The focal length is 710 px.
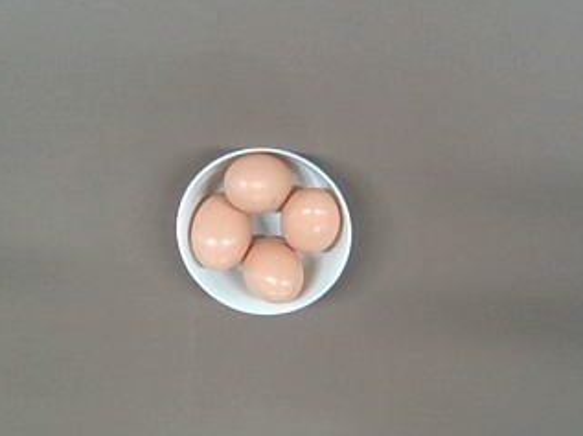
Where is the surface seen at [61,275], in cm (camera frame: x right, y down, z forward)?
(-17.8, 4.4, 55.3)

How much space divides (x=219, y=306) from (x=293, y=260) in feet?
0.301

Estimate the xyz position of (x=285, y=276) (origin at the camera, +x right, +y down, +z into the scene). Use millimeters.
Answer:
(-4, 40, 486)

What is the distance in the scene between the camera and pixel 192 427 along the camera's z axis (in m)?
0.588

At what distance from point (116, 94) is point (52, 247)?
13.0 centimetres

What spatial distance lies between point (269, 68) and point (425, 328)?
9.00 inches

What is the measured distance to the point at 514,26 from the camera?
0.477 m

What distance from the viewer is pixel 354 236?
528mm

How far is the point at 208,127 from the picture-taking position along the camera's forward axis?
1.678 feet

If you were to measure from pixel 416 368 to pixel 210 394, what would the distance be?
0.167 metres

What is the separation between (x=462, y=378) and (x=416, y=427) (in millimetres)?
58

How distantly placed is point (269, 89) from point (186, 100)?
59mm

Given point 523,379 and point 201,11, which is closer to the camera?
point 201,11

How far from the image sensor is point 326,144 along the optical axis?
50.9 centimetres

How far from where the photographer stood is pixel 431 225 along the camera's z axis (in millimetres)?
522

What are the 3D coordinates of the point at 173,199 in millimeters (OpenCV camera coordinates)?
(-87, -13, 529)

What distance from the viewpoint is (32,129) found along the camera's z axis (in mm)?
520

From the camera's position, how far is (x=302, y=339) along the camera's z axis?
556mm

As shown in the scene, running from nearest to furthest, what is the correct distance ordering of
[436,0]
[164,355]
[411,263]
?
[436,0]
[411,263]
[164,355]

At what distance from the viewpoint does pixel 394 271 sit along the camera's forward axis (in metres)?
0.535

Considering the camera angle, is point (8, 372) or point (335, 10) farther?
point (8, 372)

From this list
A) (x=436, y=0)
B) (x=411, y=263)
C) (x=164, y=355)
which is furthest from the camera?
(x=164, y=355)

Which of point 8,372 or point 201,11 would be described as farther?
point 8,372
